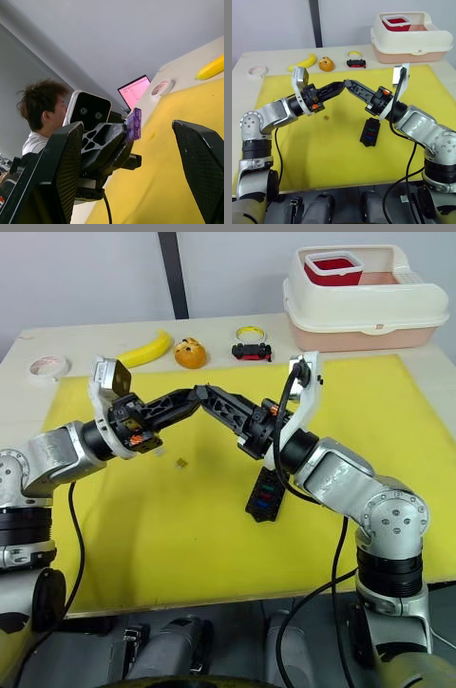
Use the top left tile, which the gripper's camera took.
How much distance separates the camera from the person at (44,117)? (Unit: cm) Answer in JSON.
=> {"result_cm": 90.1}
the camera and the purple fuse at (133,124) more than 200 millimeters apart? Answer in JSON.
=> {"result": false}
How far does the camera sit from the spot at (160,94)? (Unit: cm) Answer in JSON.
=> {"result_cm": 65.3}
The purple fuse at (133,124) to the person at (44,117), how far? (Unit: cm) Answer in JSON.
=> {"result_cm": 87.1}
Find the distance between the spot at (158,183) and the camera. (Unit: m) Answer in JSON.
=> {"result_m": 0.335}
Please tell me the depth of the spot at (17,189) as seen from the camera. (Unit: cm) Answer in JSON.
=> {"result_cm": 6.0}
